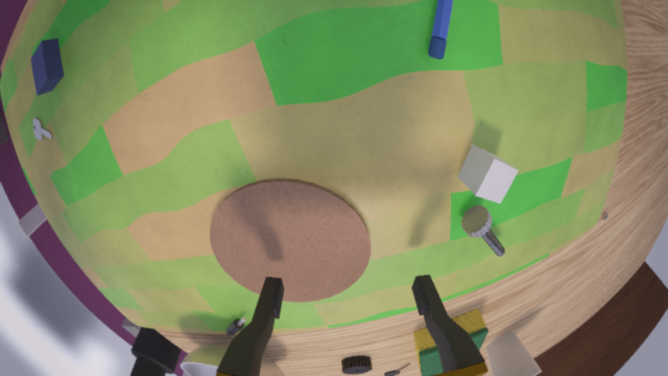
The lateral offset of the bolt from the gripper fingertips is 74 mm right.
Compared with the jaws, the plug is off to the left.
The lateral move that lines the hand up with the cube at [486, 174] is 64 mm right.
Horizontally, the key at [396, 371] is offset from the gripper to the right.
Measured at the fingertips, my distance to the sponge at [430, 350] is 137 mm.
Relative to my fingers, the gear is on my right.
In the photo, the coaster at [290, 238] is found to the left of the gripper.
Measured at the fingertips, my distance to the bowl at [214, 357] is 161 mm.
